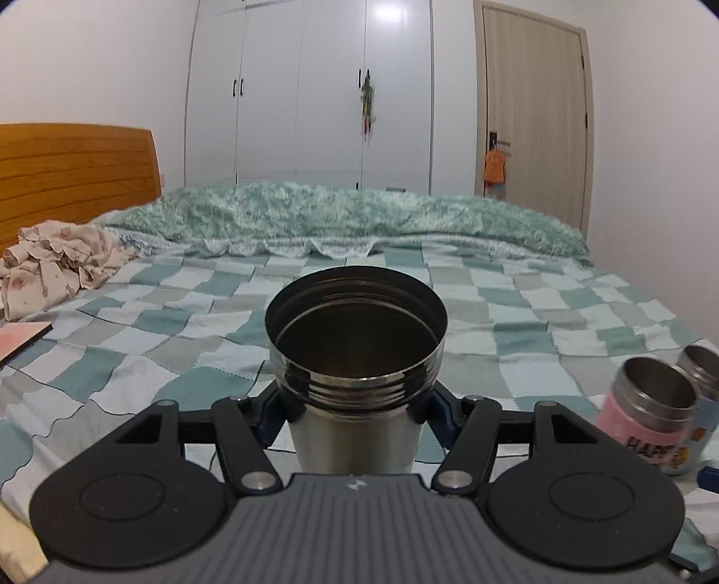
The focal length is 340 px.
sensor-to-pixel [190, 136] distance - 2.0 m
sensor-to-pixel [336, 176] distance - 2.1 m
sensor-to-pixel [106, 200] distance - 1.3 m
